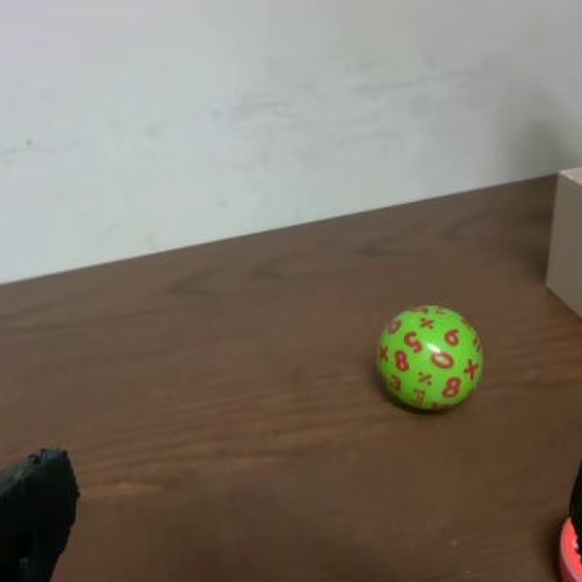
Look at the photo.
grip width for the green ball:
6.3 cm
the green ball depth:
30.9 cm
